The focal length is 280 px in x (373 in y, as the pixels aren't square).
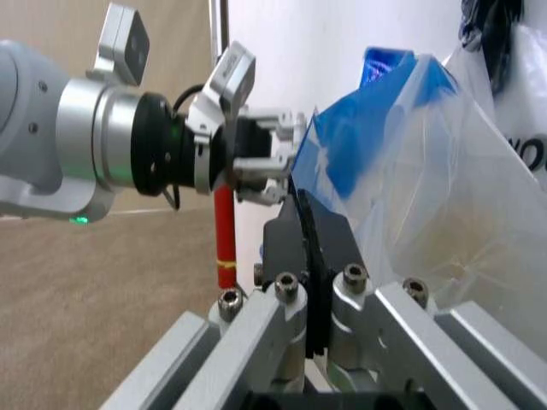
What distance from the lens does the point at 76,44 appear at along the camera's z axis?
1.694 metres

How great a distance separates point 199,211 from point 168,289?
95.8 cm

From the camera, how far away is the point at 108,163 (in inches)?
8.74

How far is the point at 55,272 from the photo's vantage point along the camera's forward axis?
4.084 ft

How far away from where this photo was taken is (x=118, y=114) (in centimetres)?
21.8

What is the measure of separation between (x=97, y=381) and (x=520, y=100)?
95.1cm

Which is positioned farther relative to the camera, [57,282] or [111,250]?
[111,250]

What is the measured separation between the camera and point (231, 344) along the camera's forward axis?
0.064 meters

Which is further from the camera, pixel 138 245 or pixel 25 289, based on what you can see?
pixel 138 245

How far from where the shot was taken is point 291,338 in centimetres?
8.2

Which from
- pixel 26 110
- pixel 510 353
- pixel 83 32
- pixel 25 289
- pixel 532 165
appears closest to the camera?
pixel 510 353

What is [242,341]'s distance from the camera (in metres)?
0.065

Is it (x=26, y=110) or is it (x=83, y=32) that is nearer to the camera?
(x=26, y=110)

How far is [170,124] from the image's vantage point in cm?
22.8

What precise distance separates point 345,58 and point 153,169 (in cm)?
37.6

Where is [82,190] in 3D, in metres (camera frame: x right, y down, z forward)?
(-0.153, -0.009, 0.222)

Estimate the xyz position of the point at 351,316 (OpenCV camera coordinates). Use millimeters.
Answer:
(24, 25, 83)

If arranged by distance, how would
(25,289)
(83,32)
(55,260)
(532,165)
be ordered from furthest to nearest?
1. (83,32)
2. (55,260)
3. (25,289)
4. (532,165)

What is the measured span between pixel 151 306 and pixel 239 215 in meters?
0.423

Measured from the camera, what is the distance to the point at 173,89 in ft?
6.325

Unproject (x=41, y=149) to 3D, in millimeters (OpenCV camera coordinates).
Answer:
(-177, -32, 211)

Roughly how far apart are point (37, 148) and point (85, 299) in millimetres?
1062

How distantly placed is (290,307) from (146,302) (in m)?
1.112
